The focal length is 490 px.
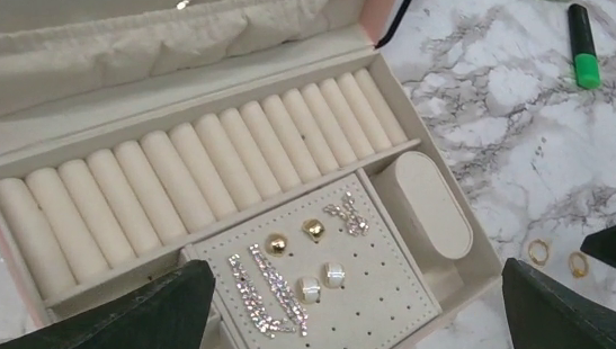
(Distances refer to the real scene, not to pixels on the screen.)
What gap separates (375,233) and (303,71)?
104 mm

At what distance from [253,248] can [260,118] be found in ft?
0.258

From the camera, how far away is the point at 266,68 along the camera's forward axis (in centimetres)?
29.1

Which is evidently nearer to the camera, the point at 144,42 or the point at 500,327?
the point at 144,42

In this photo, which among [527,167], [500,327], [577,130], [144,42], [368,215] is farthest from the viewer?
[577,130]

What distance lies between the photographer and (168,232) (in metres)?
0.252

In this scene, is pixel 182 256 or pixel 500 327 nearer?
pixel 182 256

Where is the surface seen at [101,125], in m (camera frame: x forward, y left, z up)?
(0.251, 0.097, 0.023)

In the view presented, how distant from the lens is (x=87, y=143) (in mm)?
246

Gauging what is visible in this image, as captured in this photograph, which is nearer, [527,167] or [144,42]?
[144,42]

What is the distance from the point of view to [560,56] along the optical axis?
1.642 ft

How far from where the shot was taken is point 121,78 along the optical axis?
24.9 centimetres

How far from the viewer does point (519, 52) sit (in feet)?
1.581

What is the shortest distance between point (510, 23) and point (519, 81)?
0.230 feet

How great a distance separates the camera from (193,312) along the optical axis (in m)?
0.136

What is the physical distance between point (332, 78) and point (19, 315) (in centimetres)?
22.3

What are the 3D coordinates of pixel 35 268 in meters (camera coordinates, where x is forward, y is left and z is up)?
(0.227, 0.117, -0.041)

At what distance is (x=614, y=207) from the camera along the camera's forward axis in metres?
0.448

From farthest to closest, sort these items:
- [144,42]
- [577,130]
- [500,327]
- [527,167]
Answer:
[577,130], [527,167], [500,327], [144,42]

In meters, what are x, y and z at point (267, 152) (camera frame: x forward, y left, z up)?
(0.285, 0.022, 0.012)

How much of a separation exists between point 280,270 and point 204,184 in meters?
0.061

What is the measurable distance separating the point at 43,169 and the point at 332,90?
16.2 centimetres

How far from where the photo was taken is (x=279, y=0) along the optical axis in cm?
25.7
